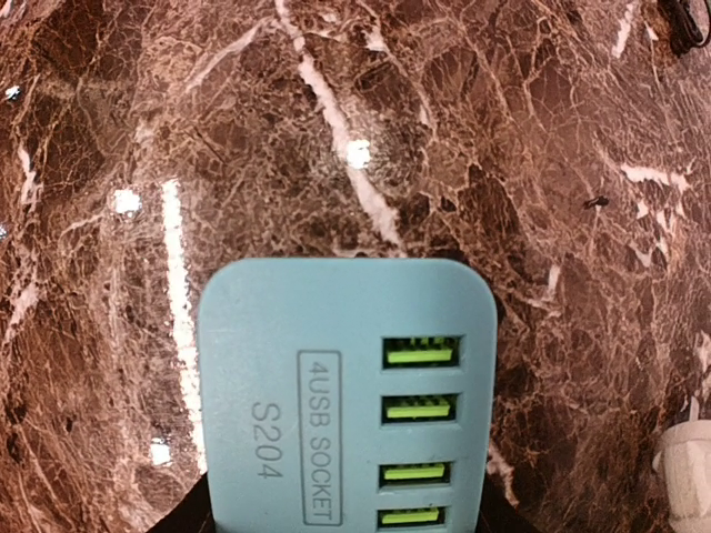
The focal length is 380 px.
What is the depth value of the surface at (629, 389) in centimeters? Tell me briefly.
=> From where the picture was taken, the surface at (629, 389) is about 9.8cm away.
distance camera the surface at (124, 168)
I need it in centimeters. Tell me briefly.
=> The surface at (124, 168) is at a depth of 10.6cm.
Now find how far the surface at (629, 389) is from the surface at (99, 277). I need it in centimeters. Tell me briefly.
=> The distance of the surface at (99, 277) from the surface at (629, 389) is about 17.6cm.
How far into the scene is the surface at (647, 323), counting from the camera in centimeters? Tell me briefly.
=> The surface at (647, 323) sits 10.1cm from the camera.
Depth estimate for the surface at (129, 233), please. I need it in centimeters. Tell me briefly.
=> From the viewpoint of this photo, the surface at (129, 233) is 10.4cm away.
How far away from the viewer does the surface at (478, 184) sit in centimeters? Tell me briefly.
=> The depth of the surface at (478, 184) is 10.6cm.
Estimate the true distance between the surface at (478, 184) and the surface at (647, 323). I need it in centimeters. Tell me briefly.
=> The vector from the surface at (478, 184) to the surface at (647, 323) has a length of 7.7cm.
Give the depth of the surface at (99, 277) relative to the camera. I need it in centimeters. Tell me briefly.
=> Measured from the camera, the surface at (99, 277) is 10.2cm away.
